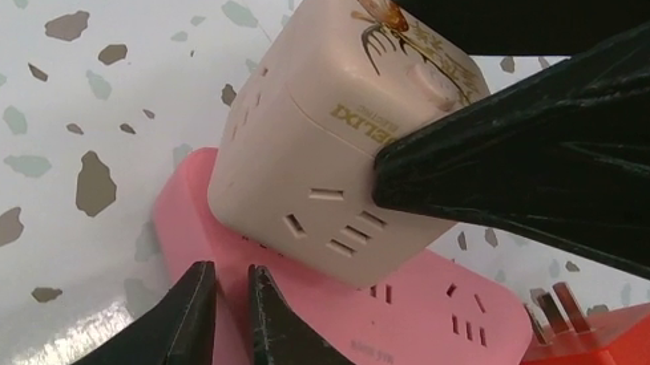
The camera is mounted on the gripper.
Compared with the right side of the image, does the left side show less or more of the pink power strip?
Answer:
less
Sweeping your eyes right to left across the picture, which one do you see second, the pale beige plastic cube adapter at (x=355, y=74) or the red cube adapter at (x=618, y=351)?
Answer:
the pale beige plastic cube adapter
Moving sideways at a steady speed, the pink power strip would exit the picture slowest by heading which way, right or left?
Answer:
left
If a sheet were pulled sideways across the picture so it covered the red cube adapter at (x=618, y=351) before the pale beige plastic cube adapter at (x=355, y=74), which side would it come from, right or left?
Answer:
right
Counting pixel rows from the top of the image, which of the red cube adapter at (x=618, y=351) or the pale beige plastic cube adapter at (x=355, y=74) has the higher row index?
Answer:
the red cube adapter
If both were the same real size, which would look smaller in the photo: the pale beige plastic cube adapter at (x=355, y=74) or the red cube adapter at (x=618, y=351)?
Answer:
the red cube adapter
